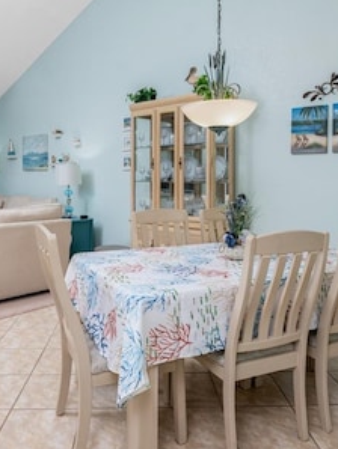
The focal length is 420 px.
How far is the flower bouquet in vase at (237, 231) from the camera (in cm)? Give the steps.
Edges: (242, 193), (234, 260)
Real span ~ 37.2 cm
Apparent span = sqrt((242 - 234)**2 + (260 - 193)**2) = 67 px
Distance from the camera = focal length * real span / apparent span = 420 * 37.2 / 67 = 233.2 cm
